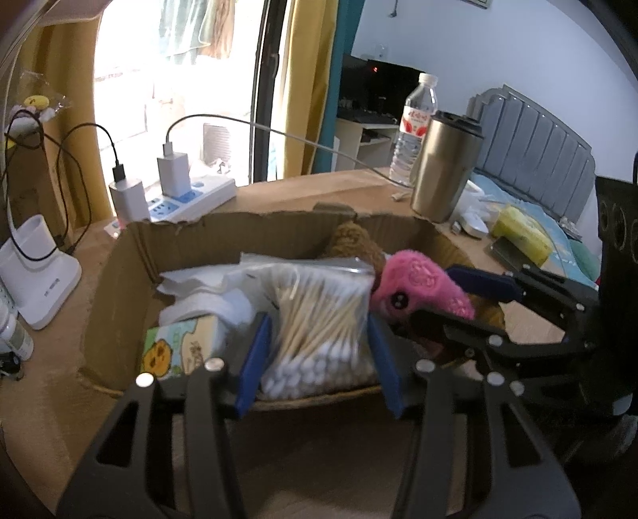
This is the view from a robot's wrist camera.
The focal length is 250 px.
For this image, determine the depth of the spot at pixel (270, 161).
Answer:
1213 millimetres
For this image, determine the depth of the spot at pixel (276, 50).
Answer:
776 millimetres
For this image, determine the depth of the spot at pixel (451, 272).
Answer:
155 millimetres
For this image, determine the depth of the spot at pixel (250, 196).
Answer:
344 millimetres
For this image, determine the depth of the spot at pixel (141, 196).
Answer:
189 millimetres
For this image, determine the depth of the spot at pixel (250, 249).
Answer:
187 millimetres
